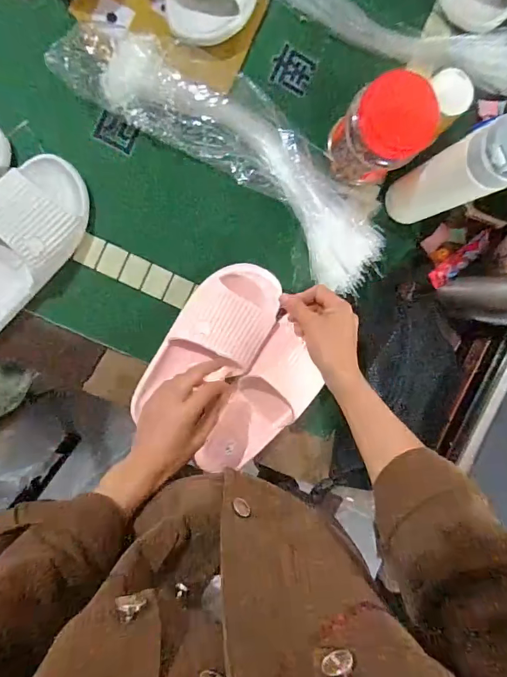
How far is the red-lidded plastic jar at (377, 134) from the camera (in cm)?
50.4
